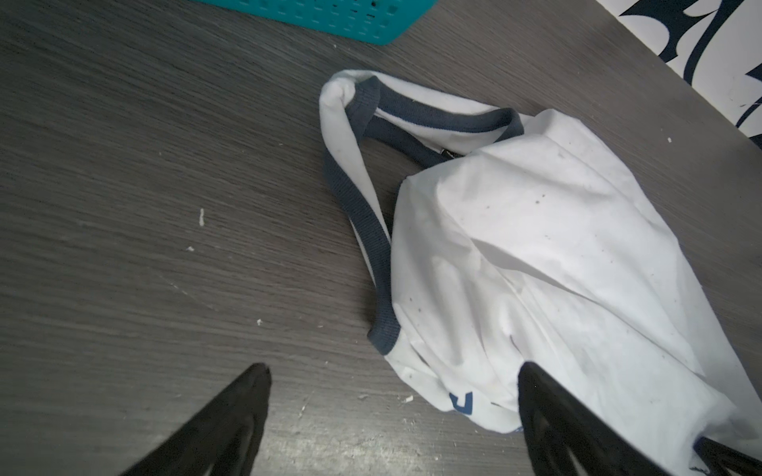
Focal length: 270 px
Is the basket @ (366, 20) out of reach for the gripper fingertips if they can only go 35 cm in a straight line? (yes/no)

No.

If the goal is to widen the gap to the navy strap @ (374, 96), should the gripper travel up or down in the image?

Down.

